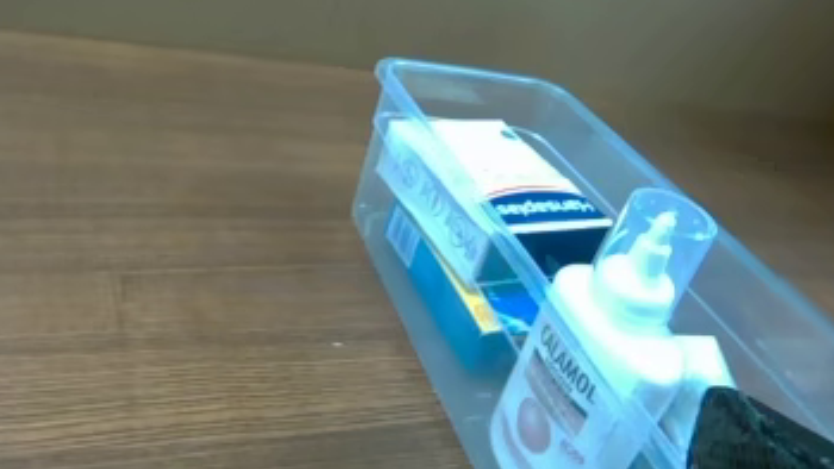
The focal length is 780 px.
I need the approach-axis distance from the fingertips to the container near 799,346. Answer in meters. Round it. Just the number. 0.18
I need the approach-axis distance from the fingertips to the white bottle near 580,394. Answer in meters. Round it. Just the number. 0.14
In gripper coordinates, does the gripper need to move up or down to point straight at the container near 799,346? down
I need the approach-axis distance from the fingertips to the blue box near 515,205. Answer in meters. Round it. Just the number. 0.26
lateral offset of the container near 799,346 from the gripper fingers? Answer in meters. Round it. right: 0.20
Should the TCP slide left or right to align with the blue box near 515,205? right
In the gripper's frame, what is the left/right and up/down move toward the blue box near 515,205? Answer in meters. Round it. right: 0.09 and down: 0.12
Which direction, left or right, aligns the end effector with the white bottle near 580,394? right
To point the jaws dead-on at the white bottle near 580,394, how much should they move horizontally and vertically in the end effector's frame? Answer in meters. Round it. right: 0.09 and down: 0.12
